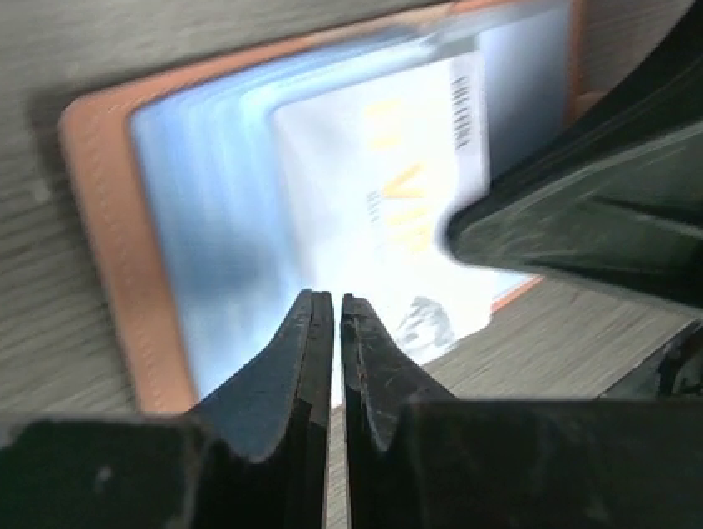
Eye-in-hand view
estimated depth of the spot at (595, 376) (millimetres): 310
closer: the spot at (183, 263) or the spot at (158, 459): spot at (158, 459)
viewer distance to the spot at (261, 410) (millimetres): 82
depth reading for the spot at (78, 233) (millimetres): 130
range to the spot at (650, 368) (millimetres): 348
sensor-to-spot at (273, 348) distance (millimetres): 108
